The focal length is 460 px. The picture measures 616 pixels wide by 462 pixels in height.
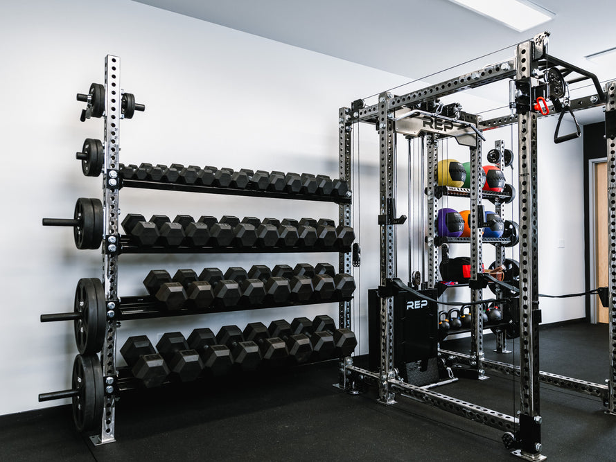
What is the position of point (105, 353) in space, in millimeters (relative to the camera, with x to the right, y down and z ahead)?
(-1057, 641, 2391)

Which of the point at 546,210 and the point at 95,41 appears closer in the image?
the point at 95,41

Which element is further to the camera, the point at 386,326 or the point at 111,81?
the point at 386,326

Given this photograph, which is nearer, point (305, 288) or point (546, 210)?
point (305, 288)

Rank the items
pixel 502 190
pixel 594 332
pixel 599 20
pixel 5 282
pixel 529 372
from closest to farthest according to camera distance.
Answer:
pixel 529 372, pixel 5 282, pixel 599 20, pixel 502 190, pixel 594 332

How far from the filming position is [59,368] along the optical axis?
8.91ft

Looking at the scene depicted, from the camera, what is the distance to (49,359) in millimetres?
2689

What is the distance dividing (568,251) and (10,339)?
5.99 meters

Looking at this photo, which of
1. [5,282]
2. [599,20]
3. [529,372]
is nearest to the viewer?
[529,372]

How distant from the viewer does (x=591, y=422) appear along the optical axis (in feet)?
8.43

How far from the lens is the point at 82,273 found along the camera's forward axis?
2.80 metres

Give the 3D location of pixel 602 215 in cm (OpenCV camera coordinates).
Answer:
(389, -20, 598)

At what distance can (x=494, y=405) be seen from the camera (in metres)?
2.86

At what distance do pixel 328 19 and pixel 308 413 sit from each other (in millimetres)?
2631

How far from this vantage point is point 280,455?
2185 millimetres

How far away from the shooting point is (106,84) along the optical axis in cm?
240

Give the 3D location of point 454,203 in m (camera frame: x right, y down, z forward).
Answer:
(1.52, -0.28, 4.70)

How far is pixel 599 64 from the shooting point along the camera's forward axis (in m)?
3.95

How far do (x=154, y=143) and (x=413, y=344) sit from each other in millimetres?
2220

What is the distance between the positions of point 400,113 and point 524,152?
52.9 inches

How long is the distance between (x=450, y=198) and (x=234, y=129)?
2426mm

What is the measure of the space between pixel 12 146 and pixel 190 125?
1073 millimetres

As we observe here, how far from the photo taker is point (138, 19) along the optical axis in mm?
3031
